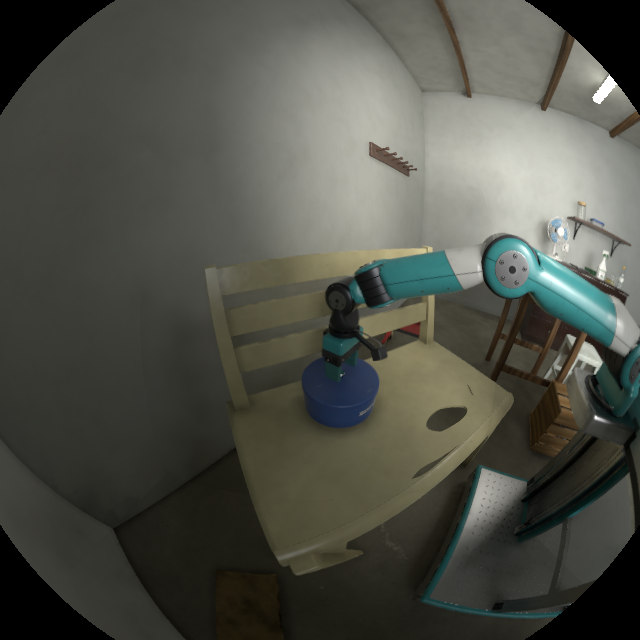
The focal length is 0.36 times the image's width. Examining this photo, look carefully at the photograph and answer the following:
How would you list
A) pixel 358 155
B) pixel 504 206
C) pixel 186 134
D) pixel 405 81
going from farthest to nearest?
pixel 504 206 > pixel 405 81 > pixel 358 155 > pixel 186 134

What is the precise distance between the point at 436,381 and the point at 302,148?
0.96 metres

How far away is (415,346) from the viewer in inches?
32.92

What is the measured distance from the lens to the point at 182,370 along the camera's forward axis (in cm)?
60.1

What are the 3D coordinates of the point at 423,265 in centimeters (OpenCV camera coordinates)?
(16.1, -8.5, 32.5)

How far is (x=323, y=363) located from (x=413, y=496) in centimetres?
41.1

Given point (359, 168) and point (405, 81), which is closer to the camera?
point (359, 168)

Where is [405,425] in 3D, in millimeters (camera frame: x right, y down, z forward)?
(219, 271, 517)

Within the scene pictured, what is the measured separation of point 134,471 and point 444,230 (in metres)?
2.98

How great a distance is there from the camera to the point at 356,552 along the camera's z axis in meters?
0.43

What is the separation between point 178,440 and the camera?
625 millimetres

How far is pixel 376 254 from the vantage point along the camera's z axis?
2.164 ft

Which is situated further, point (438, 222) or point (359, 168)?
point (438, 222)

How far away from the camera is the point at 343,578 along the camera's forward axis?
1.268ft

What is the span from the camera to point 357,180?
1036 mm

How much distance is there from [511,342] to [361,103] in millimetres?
1516

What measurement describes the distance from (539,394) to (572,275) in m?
1.49

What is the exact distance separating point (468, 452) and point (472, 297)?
2282 mm

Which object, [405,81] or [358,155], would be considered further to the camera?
[405,81]

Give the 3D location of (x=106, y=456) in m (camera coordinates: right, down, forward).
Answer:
(-0.660, 0.422, 0.392)

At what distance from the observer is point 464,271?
28.5 centimetres

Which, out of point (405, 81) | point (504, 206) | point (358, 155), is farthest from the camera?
point (504, 206)

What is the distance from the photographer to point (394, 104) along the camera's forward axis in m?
1.10
